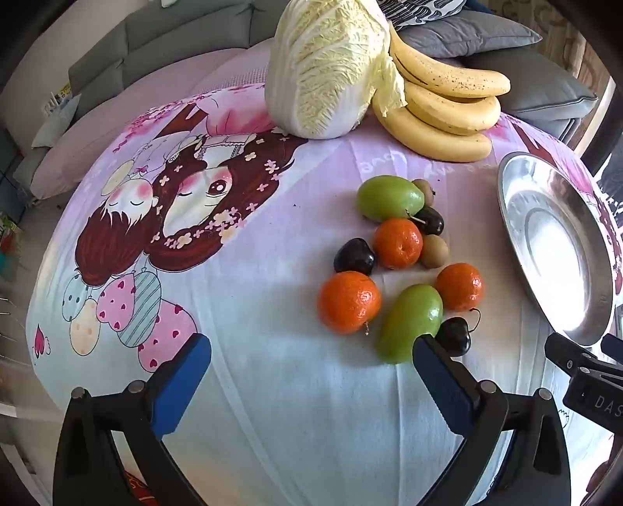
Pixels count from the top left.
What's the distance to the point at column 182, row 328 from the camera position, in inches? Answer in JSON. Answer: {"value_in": 6.6}
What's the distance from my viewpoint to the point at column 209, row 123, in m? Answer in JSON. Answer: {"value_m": 0.280}
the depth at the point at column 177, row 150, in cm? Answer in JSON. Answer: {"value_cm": 25.3}
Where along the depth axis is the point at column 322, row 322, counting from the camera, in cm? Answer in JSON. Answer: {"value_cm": 14.7}
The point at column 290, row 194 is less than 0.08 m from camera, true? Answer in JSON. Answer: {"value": false}
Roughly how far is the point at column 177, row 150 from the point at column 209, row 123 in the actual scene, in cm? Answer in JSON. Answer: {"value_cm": 6.6}
